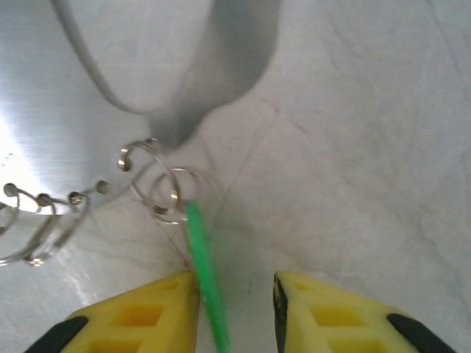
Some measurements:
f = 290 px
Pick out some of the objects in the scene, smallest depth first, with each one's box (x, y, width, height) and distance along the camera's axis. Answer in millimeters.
1. silver metal plate: [0, 0, 150, 207], 87 mm
2. silver metal ring: [118, 139, 62, 76], 90 mm
3. silver metal ring: [0, 185, 58, 82], 90 mm
4. silver metal ring: [23, 193, 67, 74], 91 mm
5. silver metal ring: [149, 167, 54, 58], 92 mm

